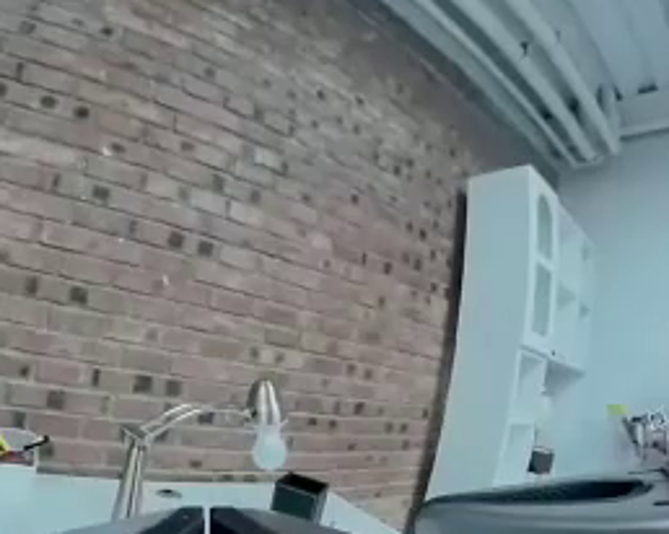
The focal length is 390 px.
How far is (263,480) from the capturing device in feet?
3.13

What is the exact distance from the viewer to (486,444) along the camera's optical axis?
129.0 cm

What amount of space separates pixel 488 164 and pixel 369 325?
3.759ft

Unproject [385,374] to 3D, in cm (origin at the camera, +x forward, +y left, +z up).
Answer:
(131.3, -17.7, -35.2)

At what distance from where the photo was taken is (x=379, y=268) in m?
1.33

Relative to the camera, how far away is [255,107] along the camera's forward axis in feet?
3.46

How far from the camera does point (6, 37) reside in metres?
0.62

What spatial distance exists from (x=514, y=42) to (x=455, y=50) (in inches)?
10.56

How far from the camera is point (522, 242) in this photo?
1.43m

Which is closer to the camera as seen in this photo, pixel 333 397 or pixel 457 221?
pixel 333 397

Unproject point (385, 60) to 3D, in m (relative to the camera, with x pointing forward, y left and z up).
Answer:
(1.488, -0.221, 0.779)

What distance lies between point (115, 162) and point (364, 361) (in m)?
0.92

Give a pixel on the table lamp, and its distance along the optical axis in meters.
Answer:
[136, 462], 0.337 meters

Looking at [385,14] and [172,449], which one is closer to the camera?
[172,449]

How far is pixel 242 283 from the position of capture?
96.8 cm

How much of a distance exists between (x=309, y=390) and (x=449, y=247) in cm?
86.0

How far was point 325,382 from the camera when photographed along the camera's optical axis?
1.13 metres

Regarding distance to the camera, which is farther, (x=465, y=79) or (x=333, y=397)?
(x=465, y=79)
